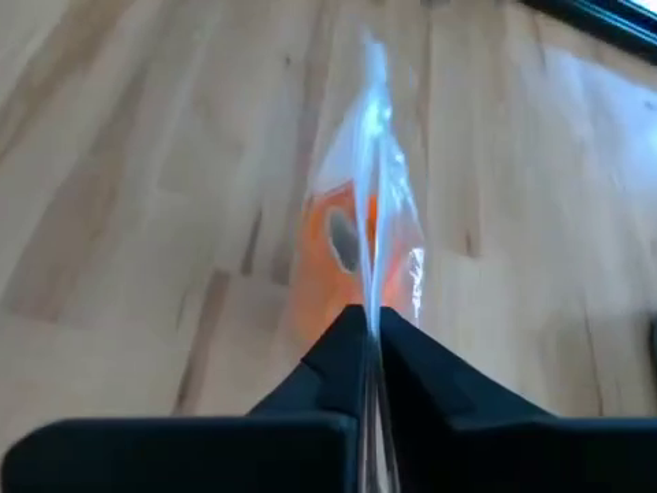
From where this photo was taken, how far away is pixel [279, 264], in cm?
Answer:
25.8 cm
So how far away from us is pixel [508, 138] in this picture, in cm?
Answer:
37.7 cm
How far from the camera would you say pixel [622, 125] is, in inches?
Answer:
17.6 in
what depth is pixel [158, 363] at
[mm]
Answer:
214 mm
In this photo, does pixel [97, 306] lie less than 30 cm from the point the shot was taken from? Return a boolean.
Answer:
true
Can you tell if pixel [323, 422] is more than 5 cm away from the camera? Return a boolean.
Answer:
false
